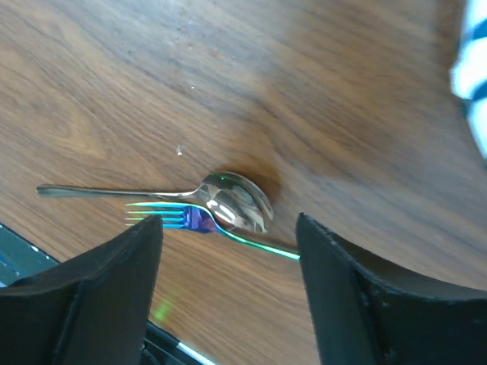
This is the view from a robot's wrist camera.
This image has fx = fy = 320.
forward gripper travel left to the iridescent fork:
4 centimeters
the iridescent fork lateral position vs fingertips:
left by 3 centimeters
